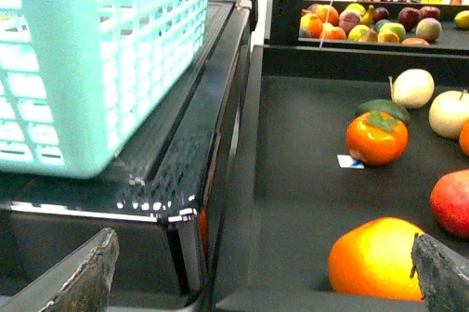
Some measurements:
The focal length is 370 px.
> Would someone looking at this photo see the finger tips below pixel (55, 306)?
No.
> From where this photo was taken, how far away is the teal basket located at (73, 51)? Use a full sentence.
Relative to the camera, the teal basket located at (73, 51) sits at a depth of 154 millimeters.
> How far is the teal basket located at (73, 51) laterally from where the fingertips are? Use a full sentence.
The lateral offset of the teal basket located at (73, 51) from the gripper fingertips is 74 millimeters left.
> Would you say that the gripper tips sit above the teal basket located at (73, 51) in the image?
No.
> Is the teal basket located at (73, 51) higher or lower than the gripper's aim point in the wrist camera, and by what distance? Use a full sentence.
In the gripper frame, the vertical correction needed to align with the teal basket located at (73, 51) is 33 millimeters up.
